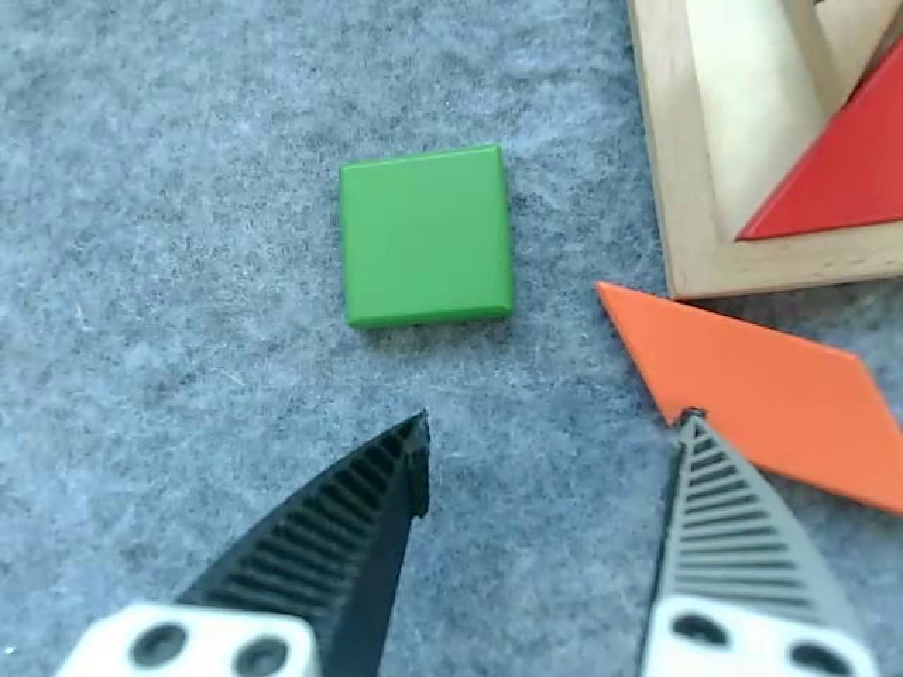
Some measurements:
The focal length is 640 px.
Q1. The green square width?
A1. My estimate is 3.5 cm.

Q2. how far apart the orange parallelogram near (x=762, y=394) and the green square near (x=425, y=234)
A2. That's roughly 7.1 cm.

